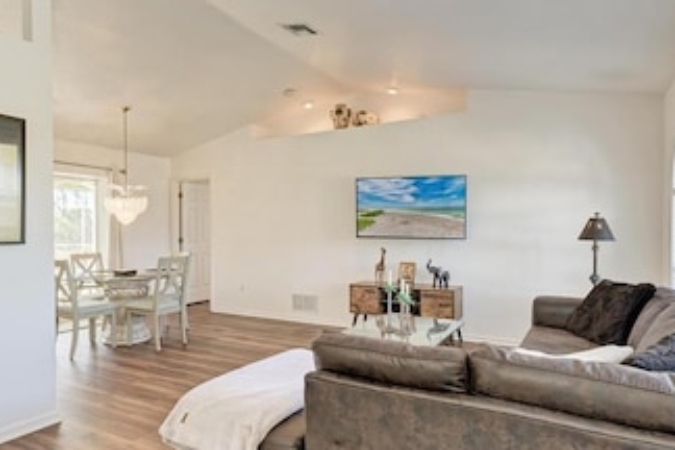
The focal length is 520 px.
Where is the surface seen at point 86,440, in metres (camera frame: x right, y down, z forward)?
(-1.52, 1.30, 3.01)

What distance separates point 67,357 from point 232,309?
2.76 metres

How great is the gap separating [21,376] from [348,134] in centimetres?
457

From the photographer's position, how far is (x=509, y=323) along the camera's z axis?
5.76m

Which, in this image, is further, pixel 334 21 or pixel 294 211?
pixel 294 211

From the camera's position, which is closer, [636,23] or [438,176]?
[636,23]

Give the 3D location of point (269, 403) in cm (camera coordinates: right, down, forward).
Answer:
(-29, 74, 212)

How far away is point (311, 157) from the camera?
682 cm

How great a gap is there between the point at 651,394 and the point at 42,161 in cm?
338

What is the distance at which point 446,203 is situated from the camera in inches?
234

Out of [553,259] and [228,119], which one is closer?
[553,259]

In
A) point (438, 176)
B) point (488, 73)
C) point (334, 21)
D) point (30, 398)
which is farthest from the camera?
point (438, 176)

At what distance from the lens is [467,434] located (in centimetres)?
162

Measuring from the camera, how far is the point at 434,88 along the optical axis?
6125 millimetres

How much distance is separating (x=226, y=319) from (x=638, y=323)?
500cm

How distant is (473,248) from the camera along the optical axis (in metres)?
5.88

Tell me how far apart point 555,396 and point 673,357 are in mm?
618

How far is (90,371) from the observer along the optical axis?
4411mm

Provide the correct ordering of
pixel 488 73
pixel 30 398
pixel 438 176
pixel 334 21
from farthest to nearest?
1. pixel 438 176
2. pixel 488 73
3. pixel 334 21
4. pixel 30 398

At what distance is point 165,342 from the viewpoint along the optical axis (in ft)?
18.3

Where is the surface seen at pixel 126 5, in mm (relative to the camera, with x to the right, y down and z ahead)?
(-1623, -1672, 3853)

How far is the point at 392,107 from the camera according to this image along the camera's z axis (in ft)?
21.9

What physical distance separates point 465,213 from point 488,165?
58 centimetres
